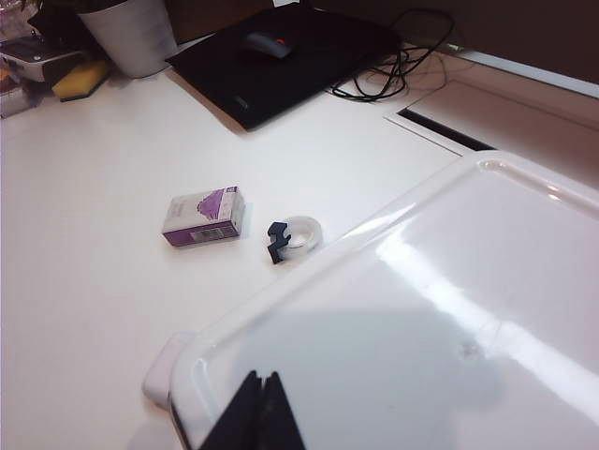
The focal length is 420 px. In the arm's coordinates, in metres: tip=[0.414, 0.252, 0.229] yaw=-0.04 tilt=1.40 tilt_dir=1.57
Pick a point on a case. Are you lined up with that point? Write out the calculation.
Case: at (161, 374)
Going straight down, the gripper lands: below the image
Error right in the image ≈ -0.136 m
Error up in the image ≈ 0.111 m
Image right, in the arm's axes = (cos(yaw), sin(yaw)) = (cos(-0.04), sin(-0.04)) = (0.999, -0.040)
Image up, in the arm's axes = (-sin(yaw), cos(yaw)) = (0.040, 0.999)
Move = error right · image right + error up · image up = -0.136 · (0.999, -0.040) + 0.111 · (0.040, 0.999) = (-0.131, 0.116) m
New position = tip + move = (0.414, 0.252) + (-0.131, 0.116) = (0.283, 0.368) m
Length of the move = √((-0.131)² + 0.116²) = 0.175 m
Lined up (within 0.02 m)? 0.175 ≥ 0.02, so no
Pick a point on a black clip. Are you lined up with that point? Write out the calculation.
Black clip: at (278, 236)
Going straight down, the gripper lands: below the image
Error right in the image ≈ -0.057 m
Error up in the image ≈ 0.239 m
Image right, in the arm's axes = (cos(yaw), sin(yaw)) = (cos(-0.04), sin(-0.04)) = (0.999, -0.040)
Image up, in the arm's axes = (-sin(yaw), cos(yaw)) = (0.040, 0.999)
Move = error right · image right + error up · image up = -0.057 · (0.999, -0.040) + 0.239 · (0.040, 0.999) = (-0.047, 0.241) m
New position = tip + move = (0.414, 0.252) + (-0.047, 0.241) = (0.367, 0.493) m
Length of the move = √((-0.047)² + 0.241²) = 0.246 m
Lined up (within 0.02 m)? 0.246 ≥ 0.02, so no
